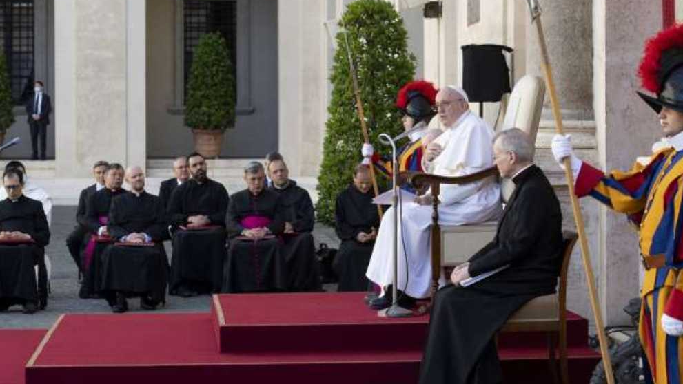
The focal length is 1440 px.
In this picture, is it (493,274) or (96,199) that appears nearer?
(493,274)

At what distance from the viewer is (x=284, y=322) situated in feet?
24.8

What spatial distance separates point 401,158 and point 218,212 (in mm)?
3584

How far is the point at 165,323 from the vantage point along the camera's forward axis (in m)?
8.70

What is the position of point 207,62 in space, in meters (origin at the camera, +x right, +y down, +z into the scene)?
(-2.34, -2.28, 25.27)

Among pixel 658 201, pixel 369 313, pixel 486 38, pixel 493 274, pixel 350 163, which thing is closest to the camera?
pixel 658 201

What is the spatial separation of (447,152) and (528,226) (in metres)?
1.86

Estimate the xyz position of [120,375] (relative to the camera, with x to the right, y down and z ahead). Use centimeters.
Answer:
(-108, 90, 709)

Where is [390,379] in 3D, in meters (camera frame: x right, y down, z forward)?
(0.24, 0.94, 7.23)

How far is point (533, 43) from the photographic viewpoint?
924 cm

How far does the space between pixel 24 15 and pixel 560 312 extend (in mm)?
21950

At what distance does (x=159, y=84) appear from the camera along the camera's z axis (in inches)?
1071

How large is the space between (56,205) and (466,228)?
14370 mm

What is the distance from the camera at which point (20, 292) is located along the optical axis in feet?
37.1

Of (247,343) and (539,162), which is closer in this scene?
(247,343)

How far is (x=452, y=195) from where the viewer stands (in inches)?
320

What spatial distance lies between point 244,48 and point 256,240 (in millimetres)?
15976

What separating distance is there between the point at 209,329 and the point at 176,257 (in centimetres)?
423

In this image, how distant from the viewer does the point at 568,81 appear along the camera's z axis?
9053 mm

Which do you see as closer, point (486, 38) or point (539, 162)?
point (539, 162)

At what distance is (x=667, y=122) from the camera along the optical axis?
520cm

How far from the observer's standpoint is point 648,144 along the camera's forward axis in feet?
28.4

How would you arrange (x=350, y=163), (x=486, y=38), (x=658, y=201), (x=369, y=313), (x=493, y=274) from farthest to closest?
(x=350, y=163), (x=486, y=38), (x=369, y=313), (x=493, y=274), (x=658, y=201)
